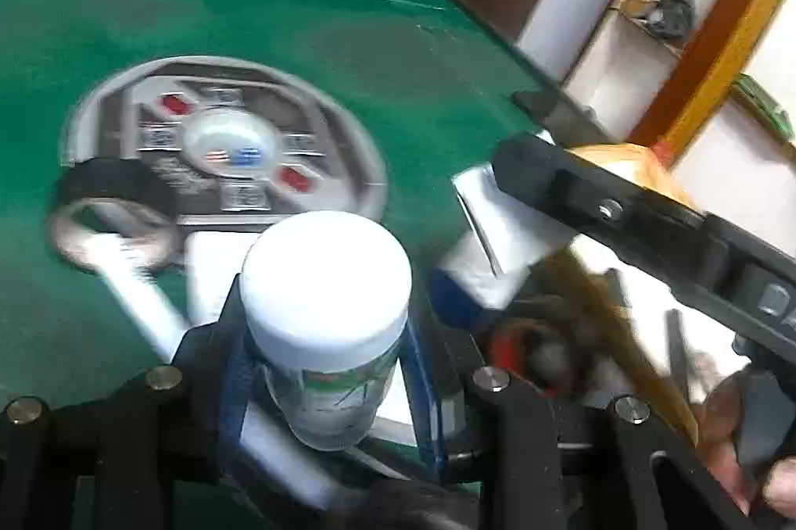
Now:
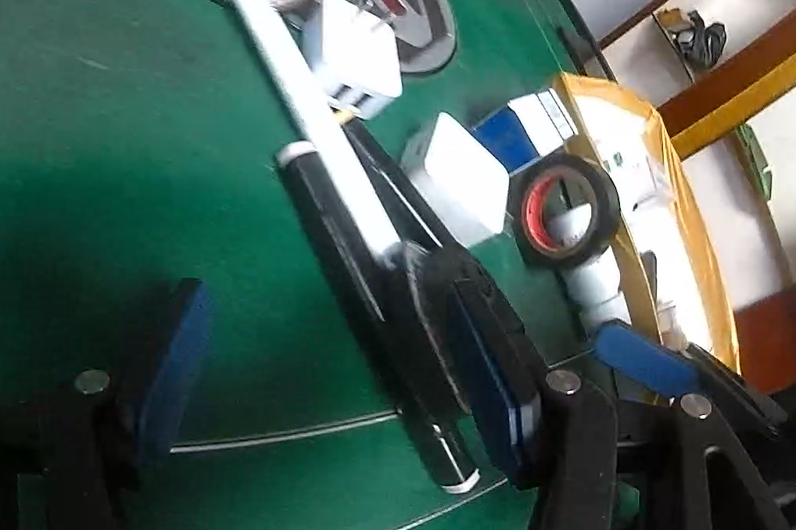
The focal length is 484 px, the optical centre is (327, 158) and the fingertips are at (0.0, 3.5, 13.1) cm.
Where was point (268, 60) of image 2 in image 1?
[147, 331]
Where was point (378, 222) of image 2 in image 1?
[302, 475]
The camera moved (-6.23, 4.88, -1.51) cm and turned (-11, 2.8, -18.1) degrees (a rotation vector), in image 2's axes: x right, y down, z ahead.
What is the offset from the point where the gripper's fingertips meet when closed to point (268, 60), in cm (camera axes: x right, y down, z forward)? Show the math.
In image 1: (147, 331)
Lens distortion: too large to triangulate
Depth ~ 19.3 cm
Right of the camera = (x - centre x) * depth / focal length = (268 - 327) * 19.3 / 484 = -2.4 cm
Down from the camera = (y - centre y) * depth / focal length = (60 - 158) * 19.3 / 484 = -3.9 cm
From the fingertips = (right, down, depth) - fingertips = (-2.4, -3.9, 19.3) - (0.0, 3.5, 13.1) = (-2.4, -7.4, 6.2) cm
Between the fingers? no
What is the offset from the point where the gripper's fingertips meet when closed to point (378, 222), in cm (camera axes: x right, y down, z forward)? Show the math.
In image 1: (302, 475)
Lens distortion: too large to triangulate
Depth ~ 17.8 cm
Right of the camera = (x - centre x) * depth / focal length = (378 - 327) * 17.8 / 484 = 1.9 cm
Down from the camera = (y - centre y) * depth / focal length = (222 - 158) * 17.8 / 484 = 2.4 cm
From the fingertips = (right, down, depth) - fingertips = (1.9, 2.4, 17.8) - (0.0, 3.5, 13.1) = (1.9, -1.1, 4.7) cm
Between the fingers? no
